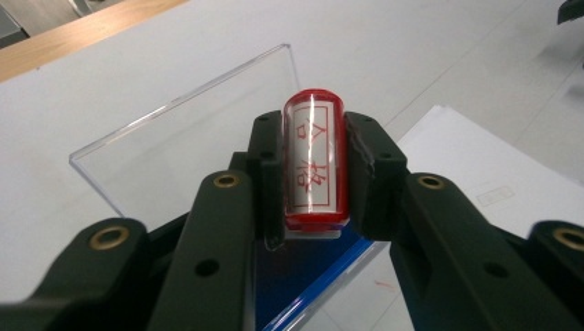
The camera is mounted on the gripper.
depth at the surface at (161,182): 23.8cm
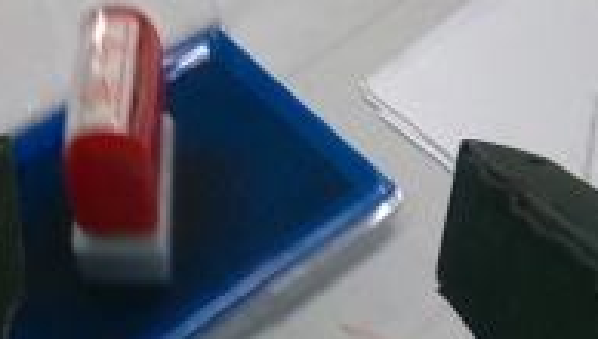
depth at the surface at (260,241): 18.2cm
